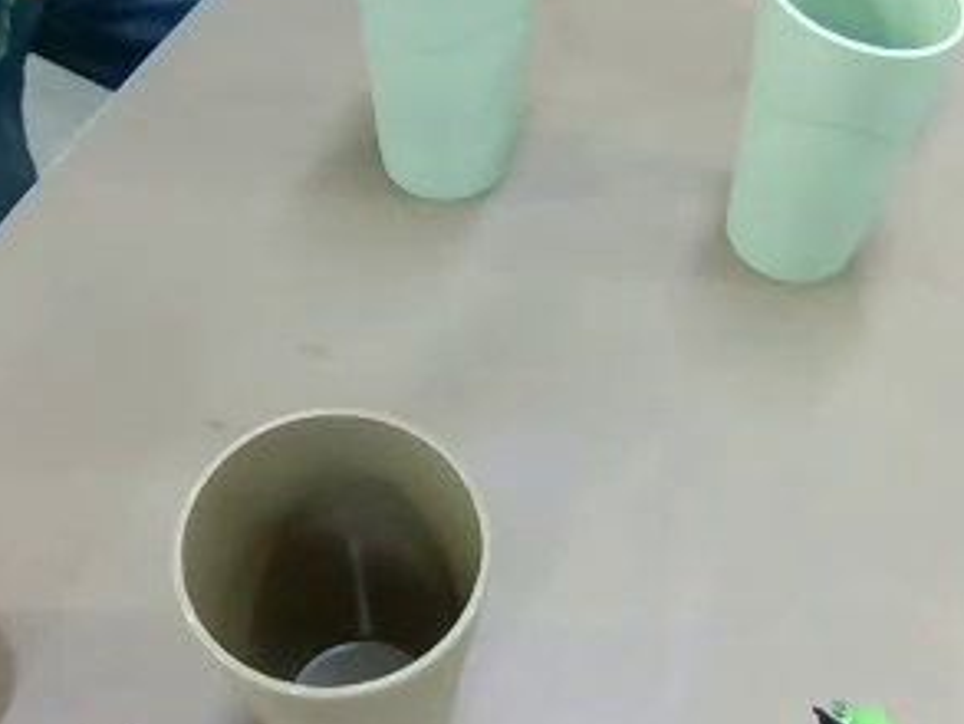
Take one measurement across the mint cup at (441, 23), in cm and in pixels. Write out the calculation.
Actual span ≈ 7.3 cm
Edge pixels: (363, 23), (531, 23)
Span in pixels = 531 − 363 = 168 px
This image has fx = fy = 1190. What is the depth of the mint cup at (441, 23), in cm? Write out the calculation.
Distance from the camera = focal length × actual span ÷ span in pixels = 1190 × 7.3 ÷ 168 = 51.7 cm
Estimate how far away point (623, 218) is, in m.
0.583
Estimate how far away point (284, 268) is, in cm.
57.5
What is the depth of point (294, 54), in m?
0.658
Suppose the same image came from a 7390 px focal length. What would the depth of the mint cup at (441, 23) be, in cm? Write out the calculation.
Distance from the camera = focal length × actual span ÷ span in pixels = 7390 × 7.3 ÷ 168 = 321.1 cm
